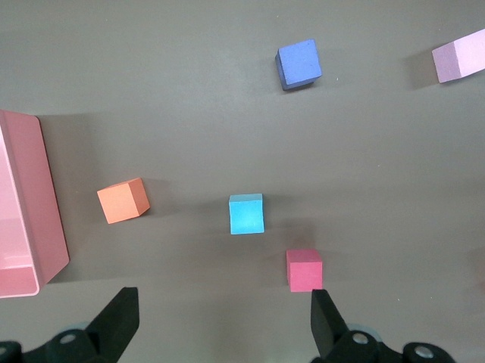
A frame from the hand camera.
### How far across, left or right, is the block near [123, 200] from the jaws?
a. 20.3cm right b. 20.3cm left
b.

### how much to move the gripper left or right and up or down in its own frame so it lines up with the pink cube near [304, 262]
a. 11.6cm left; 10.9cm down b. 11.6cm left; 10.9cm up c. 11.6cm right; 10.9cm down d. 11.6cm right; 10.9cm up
c.

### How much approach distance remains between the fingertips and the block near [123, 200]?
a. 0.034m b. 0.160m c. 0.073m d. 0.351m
d.

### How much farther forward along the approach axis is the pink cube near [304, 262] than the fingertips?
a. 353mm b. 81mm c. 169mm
a.

